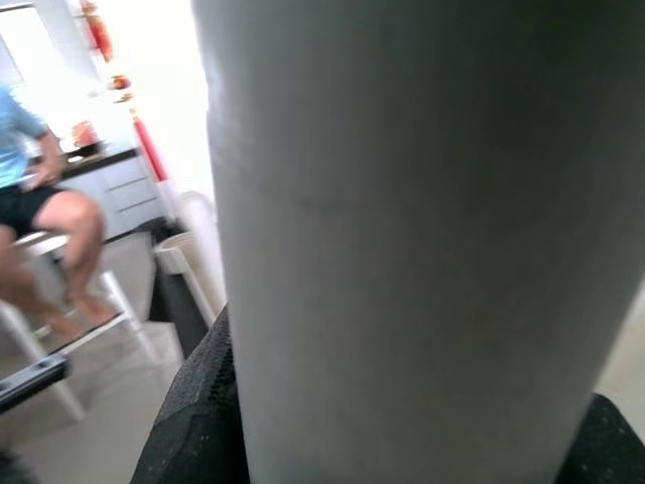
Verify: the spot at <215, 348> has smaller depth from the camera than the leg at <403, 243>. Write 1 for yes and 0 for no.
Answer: 0
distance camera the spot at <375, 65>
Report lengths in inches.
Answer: I'd estimate 1.5 in.
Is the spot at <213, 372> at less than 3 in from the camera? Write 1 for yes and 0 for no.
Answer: 1
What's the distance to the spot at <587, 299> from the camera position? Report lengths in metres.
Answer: The spot at <587, 299> sits about 0.048 m away.
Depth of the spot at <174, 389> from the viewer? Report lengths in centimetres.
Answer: I'd say 6.3 cm.
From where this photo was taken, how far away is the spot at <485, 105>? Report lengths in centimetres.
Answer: Roughly 3.8 cm.
